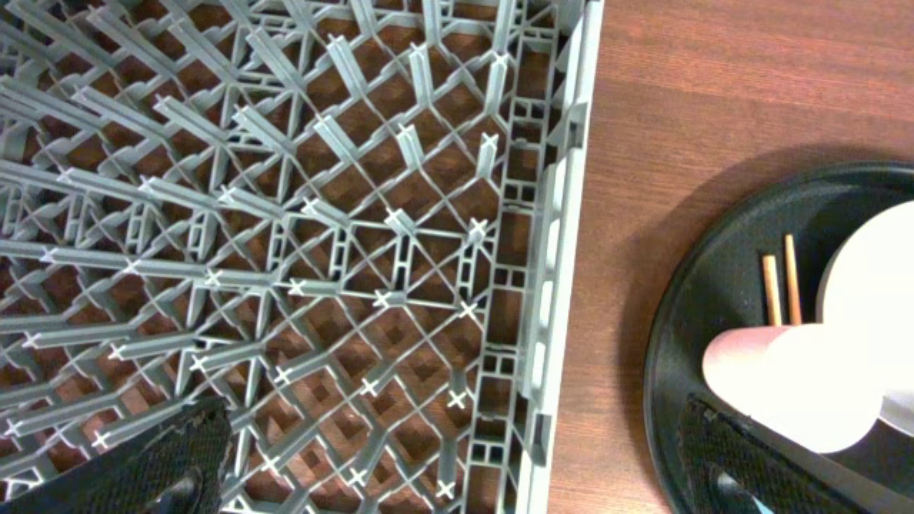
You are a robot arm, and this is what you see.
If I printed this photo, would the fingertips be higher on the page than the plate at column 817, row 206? no
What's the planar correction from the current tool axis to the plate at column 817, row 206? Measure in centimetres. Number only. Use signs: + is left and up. [-29.2, -5.4]
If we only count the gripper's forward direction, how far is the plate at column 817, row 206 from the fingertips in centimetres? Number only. 28.4
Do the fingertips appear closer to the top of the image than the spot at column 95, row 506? yes
